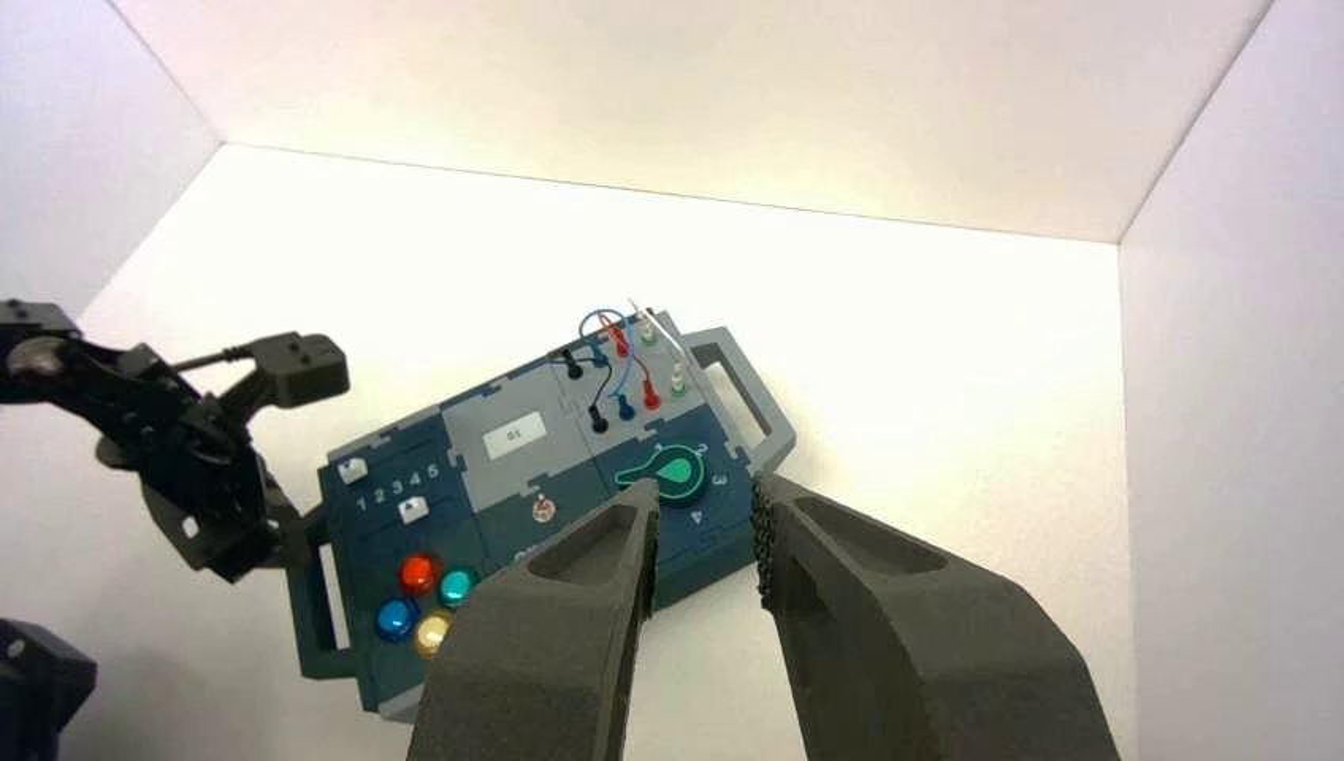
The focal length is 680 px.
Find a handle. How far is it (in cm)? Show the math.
Location: (712, 344)
Opposite edges: (710, 330), (778, 464)
Apparent size = sqrt((778 - 710)**2 + (464 - 330)**2) = 150 px
Actual size ~ 12.6 cm
Distance from the camera = focal length * actual size / apparent size = 680 * 12.6 / 150 = 57.1 cm
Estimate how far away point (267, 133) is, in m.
0.920
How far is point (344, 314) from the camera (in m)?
0.754
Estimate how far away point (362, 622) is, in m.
0.489
